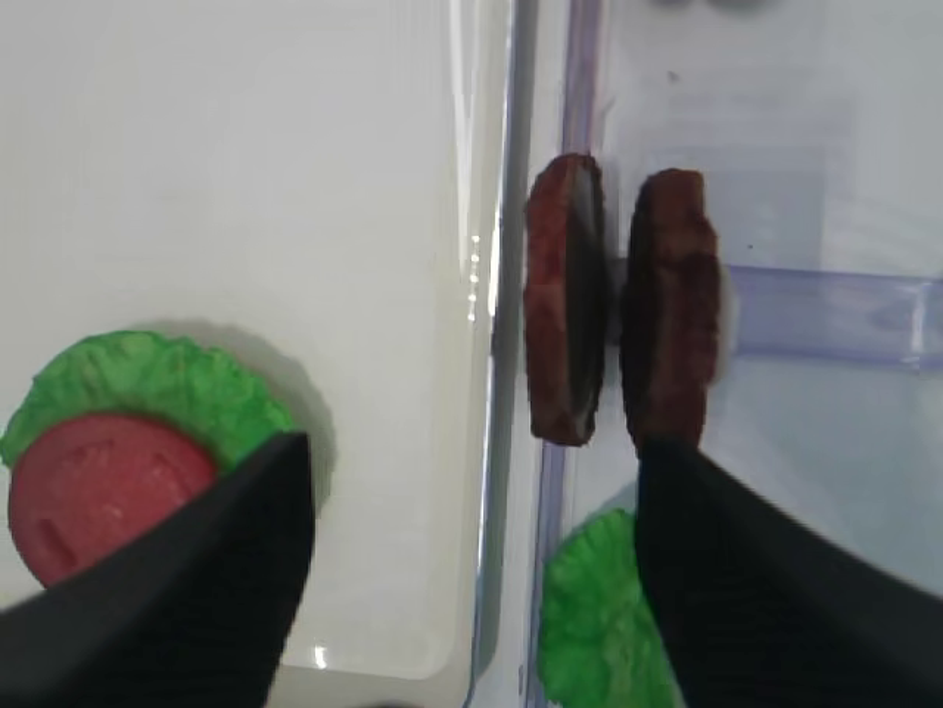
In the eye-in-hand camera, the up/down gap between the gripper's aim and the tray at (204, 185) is 1.7 centimeters up.
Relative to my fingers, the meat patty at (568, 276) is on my right.
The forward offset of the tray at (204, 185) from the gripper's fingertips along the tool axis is 18.4 centimeters.
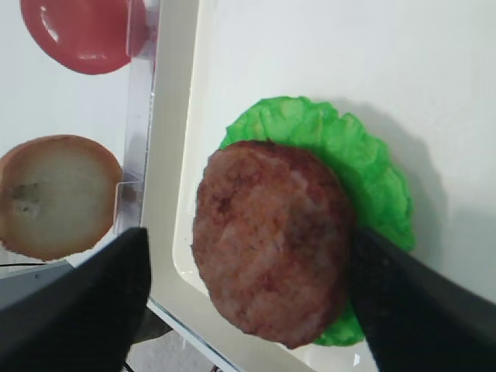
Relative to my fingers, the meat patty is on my right.
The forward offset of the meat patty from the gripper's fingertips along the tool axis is 3.9 centimeters.
